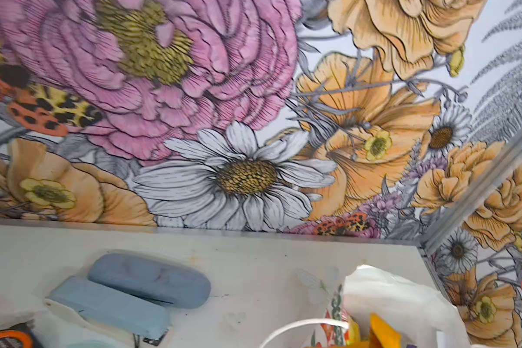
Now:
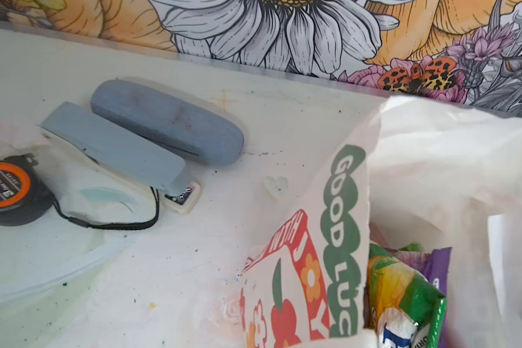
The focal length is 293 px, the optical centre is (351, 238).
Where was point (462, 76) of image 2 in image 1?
[373, 221]
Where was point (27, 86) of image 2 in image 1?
[31, 266]
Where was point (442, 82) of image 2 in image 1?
[360, 226]
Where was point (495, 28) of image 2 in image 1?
[387, 194]
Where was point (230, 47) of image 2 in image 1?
[200, 219]
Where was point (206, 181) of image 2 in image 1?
[178, 323]
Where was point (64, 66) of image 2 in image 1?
[65, 247]
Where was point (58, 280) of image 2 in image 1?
out of view
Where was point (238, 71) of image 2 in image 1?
[204, 235]
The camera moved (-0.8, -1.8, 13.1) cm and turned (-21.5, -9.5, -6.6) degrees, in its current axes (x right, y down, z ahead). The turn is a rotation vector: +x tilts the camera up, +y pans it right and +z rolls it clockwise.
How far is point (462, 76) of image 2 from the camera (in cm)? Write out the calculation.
Match in image 1: (373, 221)
Lens distortion: small, but non-square pixels can throw off triangulation
Estimated depth: about 55.1 cm
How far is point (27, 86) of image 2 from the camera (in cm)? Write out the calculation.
Match in image 1: (31, 266)
Lens distortion: small, but non-square pixels can throw off triangulation
Estimated depth: about 33.0 cm
